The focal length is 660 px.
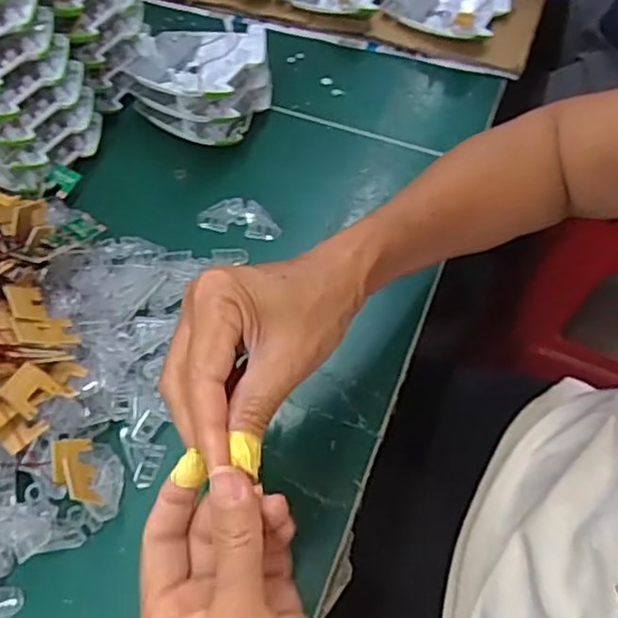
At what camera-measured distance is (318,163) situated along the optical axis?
552mm

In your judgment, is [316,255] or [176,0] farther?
[176,0]

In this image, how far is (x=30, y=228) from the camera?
1.356ft

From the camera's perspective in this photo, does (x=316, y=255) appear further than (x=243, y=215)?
No

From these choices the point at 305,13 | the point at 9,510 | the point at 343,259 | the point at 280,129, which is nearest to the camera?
the point at 343,259

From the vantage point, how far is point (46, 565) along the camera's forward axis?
382 millimetres

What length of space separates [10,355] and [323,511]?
0.678ft

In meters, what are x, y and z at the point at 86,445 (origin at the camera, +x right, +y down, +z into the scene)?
(-0.134, 0.081, 0.397)

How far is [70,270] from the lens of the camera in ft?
1.544

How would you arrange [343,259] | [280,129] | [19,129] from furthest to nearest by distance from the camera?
[280,129] → [19,129] → [343,259]

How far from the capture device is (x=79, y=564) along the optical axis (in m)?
0.385

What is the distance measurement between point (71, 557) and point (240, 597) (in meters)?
0.166

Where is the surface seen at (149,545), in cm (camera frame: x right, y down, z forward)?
(-7.1, 10.1, 29.8)

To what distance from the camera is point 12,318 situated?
38.7 centimetres

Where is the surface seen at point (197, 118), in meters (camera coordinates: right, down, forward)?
(-0.089, -0.153, 0.506)

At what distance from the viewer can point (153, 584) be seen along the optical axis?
0.295 meters

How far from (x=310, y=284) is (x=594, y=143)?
20.2cm

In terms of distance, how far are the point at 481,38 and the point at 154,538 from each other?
52.9 cm

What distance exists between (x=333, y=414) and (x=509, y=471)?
157mm

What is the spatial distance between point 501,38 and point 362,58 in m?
0.132

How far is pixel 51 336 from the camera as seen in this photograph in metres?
0.401

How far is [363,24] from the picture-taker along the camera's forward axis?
24.76 inches

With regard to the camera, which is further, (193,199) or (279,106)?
(279,106)
